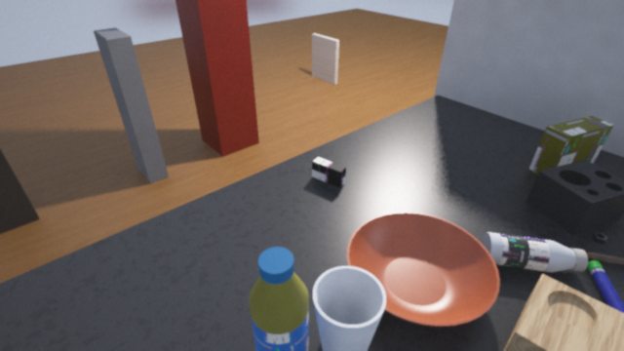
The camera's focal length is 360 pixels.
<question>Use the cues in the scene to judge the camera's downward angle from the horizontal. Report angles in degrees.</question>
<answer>35°.</answer>
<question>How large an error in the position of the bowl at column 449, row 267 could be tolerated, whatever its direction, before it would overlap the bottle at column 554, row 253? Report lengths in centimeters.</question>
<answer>1.7 cm.</answer>
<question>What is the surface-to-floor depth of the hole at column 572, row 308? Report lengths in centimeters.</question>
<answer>0.8 cm.</answer>
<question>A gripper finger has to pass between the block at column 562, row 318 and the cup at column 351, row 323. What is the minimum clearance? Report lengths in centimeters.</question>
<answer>14.0 cm.</answer>
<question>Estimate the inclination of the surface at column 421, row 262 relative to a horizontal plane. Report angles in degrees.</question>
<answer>1°.</answer>
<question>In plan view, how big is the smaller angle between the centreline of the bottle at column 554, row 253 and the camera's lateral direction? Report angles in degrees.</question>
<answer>11°.</answer>
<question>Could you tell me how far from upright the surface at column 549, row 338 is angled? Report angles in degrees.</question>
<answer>90°.</answer>
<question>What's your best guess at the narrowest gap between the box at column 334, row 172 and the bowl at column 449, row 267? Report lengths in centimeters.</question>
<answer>13.6 cm.</answer>
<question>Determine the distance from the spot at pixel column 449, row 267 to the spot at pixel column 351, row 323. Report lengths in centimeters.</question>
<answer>16.9 cm.</answer>
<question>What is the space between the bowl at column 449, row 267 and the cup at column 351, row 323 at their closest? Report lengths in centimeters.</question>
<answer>1.1 cm.</answer>
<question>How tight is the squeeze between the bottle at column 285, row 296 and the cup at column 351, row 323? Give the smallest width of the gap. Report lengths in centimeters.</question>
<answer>0.7 cm.</answer>
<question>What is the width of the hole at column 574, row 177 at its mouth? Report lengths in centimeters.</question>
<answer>4.5 cm.</answer>
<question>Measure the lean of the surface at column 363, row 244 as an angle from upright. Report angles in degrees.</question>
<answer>40°.</answer>
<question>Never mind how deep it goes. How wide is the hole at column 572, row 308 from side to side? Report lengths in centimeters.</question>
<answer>4.7 cm.</answer>
